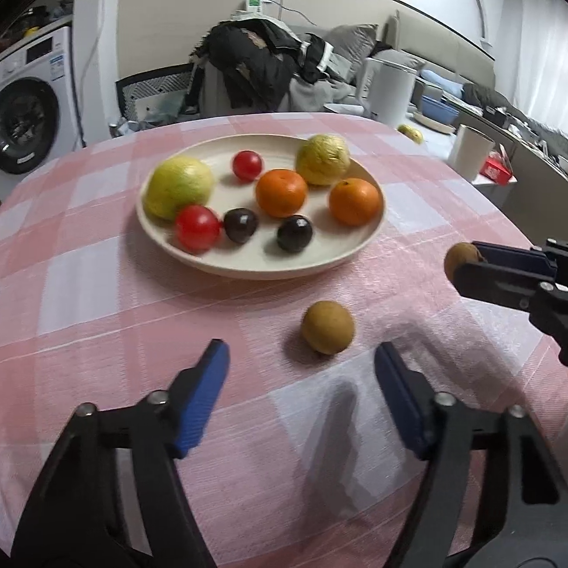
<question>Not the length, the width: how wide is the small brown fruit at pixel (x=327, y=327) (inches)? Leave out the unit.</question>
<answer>1.1</answer>
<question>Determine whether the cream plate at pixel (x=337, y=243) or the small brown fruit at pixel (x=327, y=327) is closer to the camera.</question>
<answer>small brown fruit</answer>
